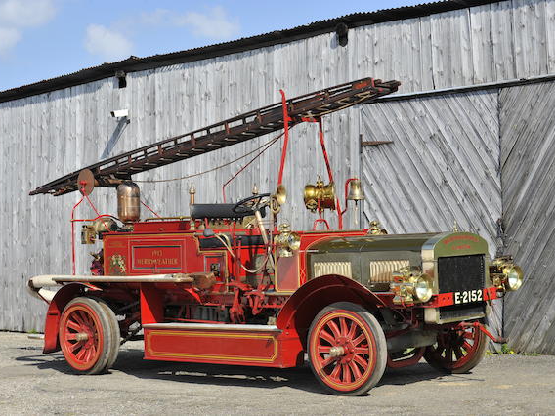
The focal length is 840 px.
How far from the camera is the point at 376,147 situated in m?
12.7

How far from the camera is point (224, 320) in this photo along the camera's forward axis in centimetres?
1005

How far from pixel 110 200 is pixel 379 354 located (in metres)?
9.18

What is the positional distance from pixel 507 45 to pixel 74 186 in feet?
21.6

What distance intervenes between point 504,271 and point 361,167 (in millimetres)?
4117

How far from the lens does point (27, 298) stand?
1715cm

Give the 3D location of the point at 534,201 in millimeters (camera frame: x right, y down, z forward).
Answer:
(3483, -86, 11378)

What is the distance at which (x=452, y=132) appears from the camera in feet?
39.5

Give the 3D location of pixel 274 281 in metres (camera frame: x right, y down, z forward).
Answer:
(-0.04, 0.82, 9.36)

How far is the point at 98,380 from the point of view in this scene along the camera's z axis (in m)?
9.90

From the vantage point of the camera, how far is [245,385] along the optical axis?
9.30 metres

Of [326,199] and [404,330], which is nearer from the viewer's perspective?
[404,330]

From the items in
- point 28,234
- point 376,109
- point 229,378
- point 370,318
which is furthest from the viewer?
point 28,234

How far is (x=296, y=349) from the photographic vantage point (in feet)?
28.9

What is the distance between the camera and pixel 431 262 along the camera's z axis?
8.09 m

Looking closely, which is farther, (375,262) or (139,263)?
(139,263)

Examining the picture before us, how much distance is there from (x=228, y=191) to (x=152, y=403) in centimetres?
673

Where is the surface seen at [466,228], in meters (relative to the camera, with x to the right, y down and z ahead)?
(2.67, 0.28, 11.88)

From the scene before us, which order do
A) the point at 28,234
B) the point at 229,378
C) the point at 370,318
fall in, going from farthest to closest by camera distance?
the point at 28,234 > the point at 229,378 > the point at 370,318

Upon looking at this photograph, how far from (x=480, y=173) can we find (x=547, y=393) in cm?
446

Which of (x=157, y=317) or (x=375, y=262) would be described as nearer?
(x=375, y=262)

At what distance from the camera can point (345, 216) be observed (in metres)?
13.0

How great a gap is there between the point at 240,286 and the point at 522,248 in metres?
4.16
